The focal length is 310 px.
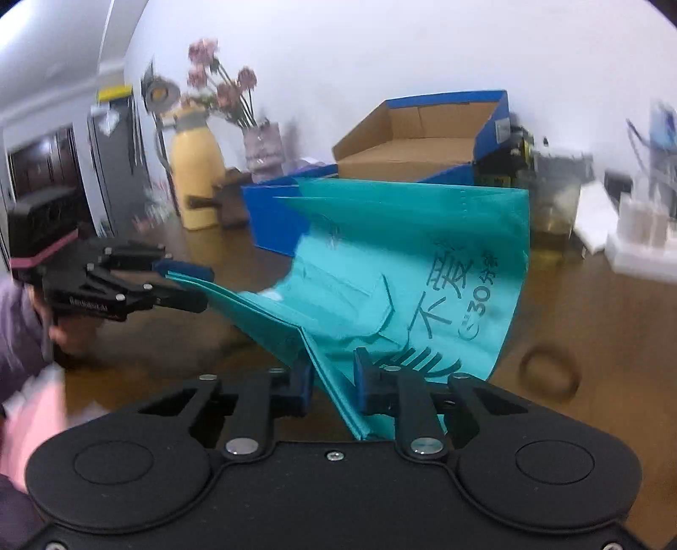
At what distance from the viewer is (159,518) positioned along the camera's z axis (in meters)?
0.033

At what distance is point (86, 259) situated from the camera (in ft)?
0.667

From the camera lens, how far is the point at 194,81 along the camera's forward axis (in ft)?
2.679

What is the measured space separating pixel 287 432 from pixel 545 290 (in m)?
0.264

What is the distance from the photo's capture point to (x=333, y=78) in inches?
30.72

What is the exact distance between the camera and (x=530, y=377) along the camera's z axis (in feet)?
0.574

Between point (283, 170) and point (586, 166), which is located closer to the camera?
point (586, 166)

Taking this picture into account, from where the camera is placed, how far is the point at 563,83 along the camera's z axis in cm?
38.5

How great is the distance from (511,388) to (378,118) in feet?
2.149

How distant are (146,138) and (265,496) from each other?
3284 millimetres

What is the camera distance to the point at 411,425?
64mm

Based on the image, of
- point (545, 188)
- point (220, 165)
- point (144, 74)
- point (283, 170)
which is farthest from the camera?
point (144, 74)

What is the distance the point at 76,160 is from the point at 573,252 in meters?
4.925

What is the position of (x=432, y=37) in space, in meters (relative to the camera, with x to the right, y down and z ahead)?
(0.220, -0.546, 0.529)

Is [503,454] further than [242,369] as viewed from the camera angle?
No

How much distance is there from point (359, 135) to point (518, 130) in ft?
1.083

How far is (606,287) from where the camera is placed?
241mm

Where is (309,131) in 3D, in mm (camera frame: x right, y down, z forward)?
(-80, -481, 939)

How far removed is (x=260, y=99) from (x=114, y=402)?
1.153 metres

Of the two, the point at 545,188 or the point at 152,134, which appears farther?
the point at 152,134

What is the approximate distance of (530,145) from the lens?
1.460ft

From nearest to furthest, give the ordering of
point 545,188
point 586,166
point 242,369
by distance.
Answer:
point 242,369, point 545,188, point 586,166

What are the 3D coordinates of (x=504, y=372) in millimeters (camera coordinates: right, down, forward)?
(114, 62, 184)
